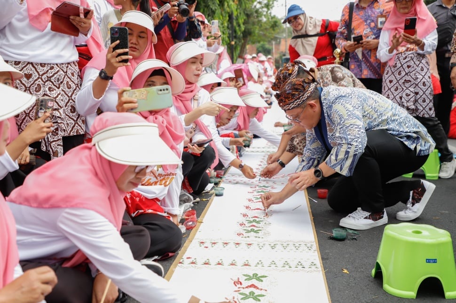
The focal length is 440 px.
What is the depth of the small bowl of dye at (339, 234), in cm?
271.5
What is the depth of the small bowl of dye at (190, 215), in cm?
301.2
